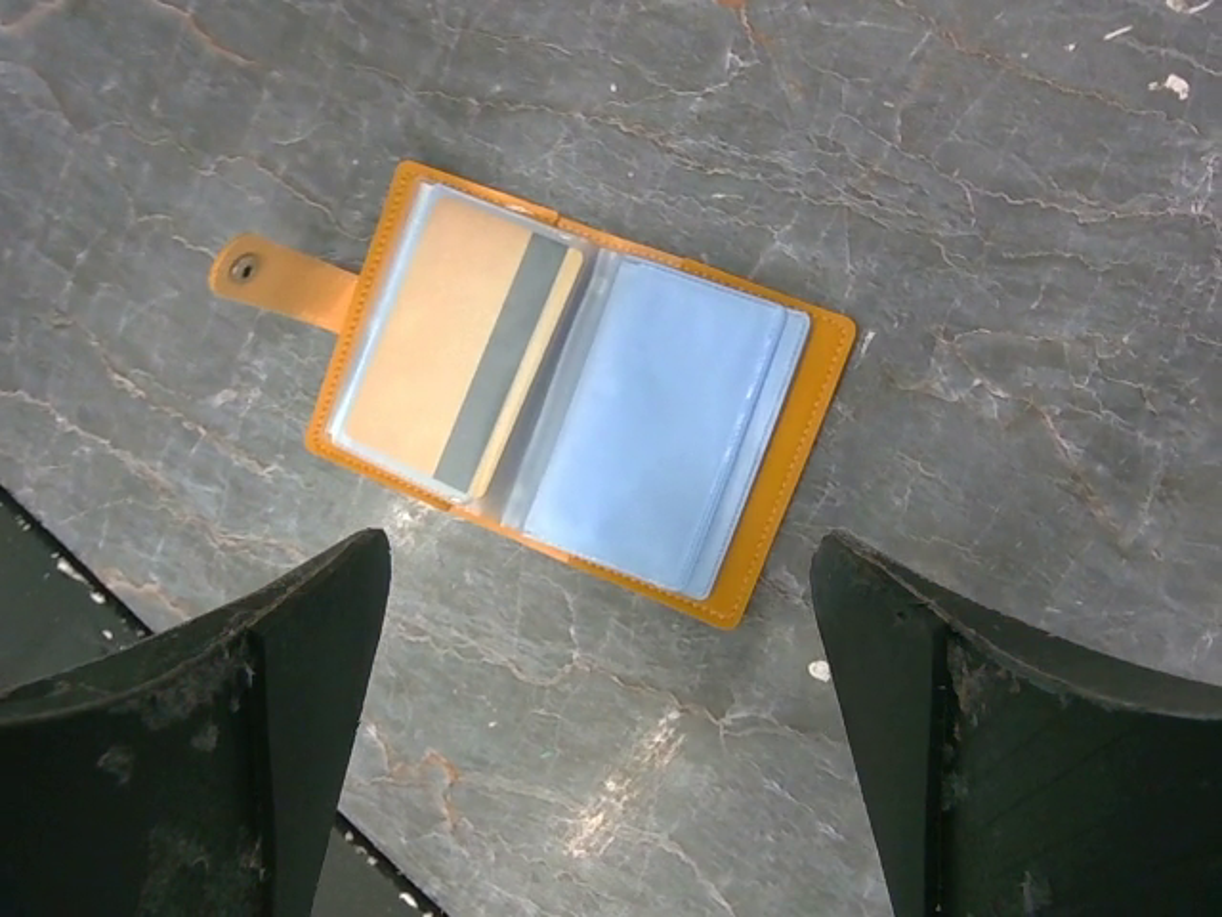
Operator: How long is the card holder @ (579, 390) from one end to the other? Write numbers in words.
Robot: eighteen centimetres
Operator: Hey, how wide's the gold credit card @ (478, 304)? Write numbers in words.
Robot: five centimetres
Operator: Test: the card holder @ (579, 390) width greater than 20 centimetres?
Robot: no
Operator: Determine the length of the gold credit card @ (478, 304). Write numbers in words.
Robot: nine centimetres
